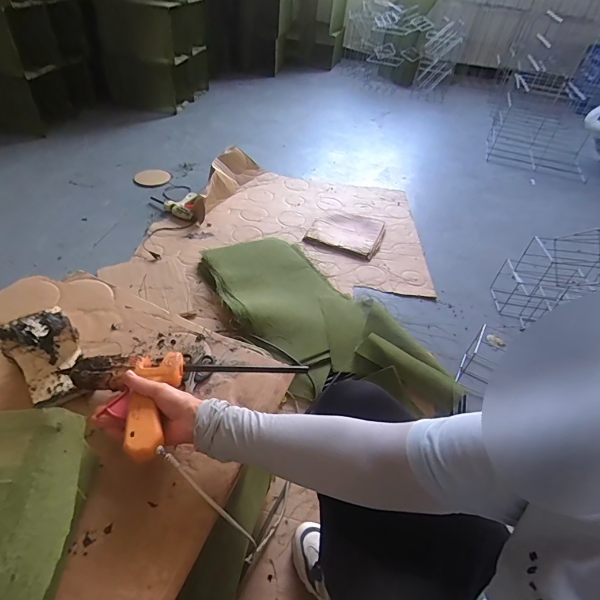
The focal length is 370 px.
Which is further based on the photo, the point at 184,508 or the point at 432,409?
the point at 432,409

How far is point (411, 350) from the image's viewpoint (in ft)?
3.60

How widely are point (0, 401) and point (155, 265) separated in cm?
79.0

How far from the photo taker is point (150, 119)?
2172mm

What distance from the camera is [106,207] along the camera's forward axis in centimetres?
156.4

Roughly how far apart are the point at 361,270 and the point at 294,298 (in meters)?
0.34

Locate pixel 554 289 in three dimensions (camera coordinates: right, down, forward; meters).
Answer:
(0.807, -0.034, 1.188)

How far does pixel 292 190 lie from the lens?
1.76 meters

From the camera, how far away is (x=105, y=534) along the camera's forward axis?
17.54 inches

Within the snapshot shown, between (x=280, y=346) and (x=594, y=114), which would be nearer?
(x=280, y=346)

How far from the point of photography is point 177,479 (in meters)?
0.49

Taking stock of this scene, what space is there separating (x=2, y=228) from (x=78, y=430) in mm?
1324

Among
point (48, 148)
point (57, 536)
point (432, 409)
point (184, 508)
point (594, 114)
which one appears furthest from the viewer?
point (594, 114)

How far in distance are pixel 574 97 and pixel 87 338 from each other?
2644mm

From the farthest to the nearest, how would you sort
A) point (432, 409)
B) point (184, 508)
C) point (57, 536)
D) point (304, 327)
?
point (304, 327), point (432, 409), point (184, 508), point (57, 536)

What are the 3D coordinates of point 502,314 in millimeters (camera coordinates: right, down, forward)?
(698, 50, 1285)

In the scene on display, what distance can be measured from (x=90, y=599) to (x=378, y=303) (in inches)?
40.72

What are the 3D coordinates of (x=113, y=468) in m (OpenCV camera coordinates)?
(-0.249, 0.226, 0.493)

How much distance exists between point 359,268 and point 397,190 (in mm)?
695

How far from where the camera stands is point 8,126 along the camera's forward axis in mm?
1910

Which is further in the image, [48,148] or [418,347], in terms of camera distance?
[48,148]

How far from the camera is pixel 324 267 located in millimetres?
1387

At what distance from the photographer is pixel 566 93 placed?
2.09 m
